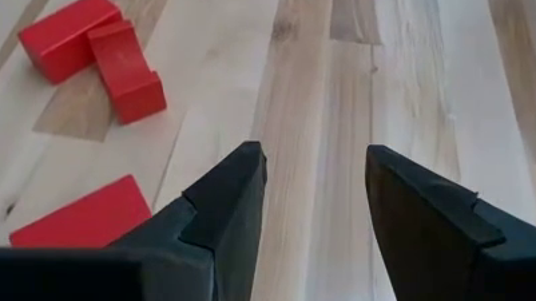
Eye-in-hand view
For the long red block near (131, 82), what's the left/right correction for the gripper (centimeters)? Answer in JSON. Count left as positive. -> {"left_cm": 9.9}
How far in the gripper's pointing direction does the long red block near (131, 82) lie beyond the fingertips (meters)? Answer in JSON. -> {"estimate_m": 0.153}
